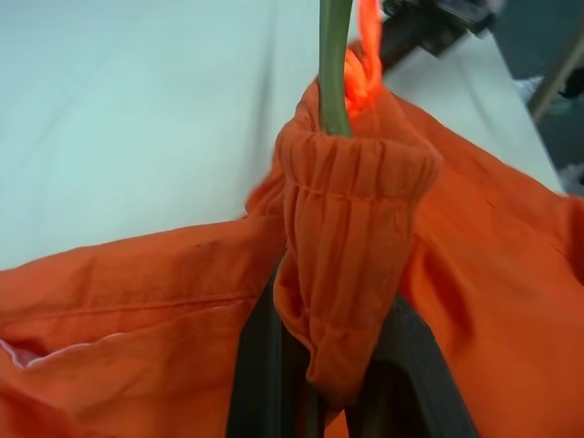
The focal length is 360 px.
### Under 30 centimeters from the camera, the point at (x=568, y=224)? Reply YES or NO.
YES

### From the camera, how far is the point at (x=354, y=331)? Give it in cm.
5.9 centimeters

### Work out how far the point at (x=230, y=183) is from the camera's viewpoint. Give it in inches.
9.6 inches

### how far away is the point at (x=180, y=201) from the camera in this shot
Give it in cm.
23.3 centimeters

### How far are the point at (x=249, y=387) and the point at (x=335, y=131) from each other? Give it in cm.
4.5 centimeters

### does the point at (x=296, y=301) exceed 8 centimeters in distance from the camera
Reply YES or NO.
NO

